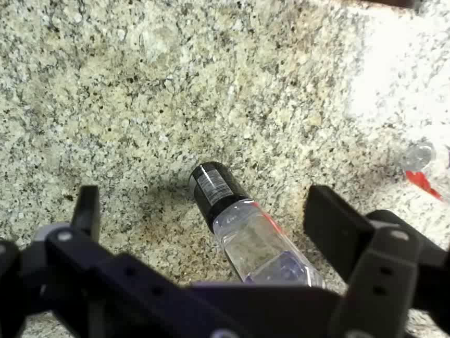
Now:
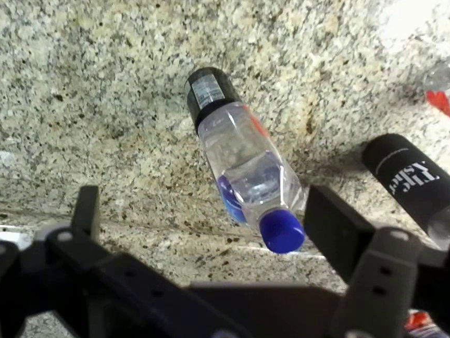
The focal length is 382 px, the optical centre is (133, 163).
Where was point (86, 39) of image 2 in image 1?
[96, 143]
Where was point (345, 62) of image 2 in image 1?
[330, 150]
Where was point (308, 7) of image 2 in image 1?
[294, 106]
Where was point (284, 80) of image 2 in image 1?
[279, 168]
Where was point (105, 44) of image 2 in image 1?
[114, 147]
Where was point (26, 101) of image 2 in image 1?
[37, 203]
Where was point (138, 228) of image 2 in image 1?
hidden
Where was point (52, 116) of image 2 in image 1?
[62, 215]
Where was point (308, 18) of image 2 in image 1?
[294, 115]
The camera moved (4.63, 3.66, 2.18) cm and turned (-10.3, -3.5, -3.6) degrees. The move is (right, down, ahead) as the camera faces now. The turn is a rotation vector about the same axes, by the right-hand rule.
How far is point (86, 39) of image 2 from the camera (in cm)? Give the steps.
In image 1: (96, 143)
Lens distortion: small
Without the rotation = (96, 143) rotated by (10.3, 3.5, 3.6) degrees = (122, 71)
Parallax in x = 122 - 86 = 36 px
Pixels from centre = 122 - 133 = -11 px
Depth = (focal length · move right - pixels from centre · move ahead) / parallax = (382 · 4.63 - (-11) · 2.18) / 36 = (1768.66 - (-23.98)) / 36 = 1792.64 / 36 = 49.8 cm
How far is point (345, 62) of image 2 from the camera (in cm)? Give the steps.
In image 1: (330, 150)
Lens distortion: small
Without the rotation = (330, 150) rotated by (10.3, 3.5, 3.6) degrees = (368, 92)
Parallax in y = 92 - 62 = 30 px
Pixels from centre = 92 - 163 = -71 px
Depth = (focal length · move down - pixels from centre · move ahead) / parallax = (382 · 3.66 - (-71) · 2.18) / 30 = (1398.12 - (-154.78)) / 30 = 1552.9 / 30 = 51.8 cm
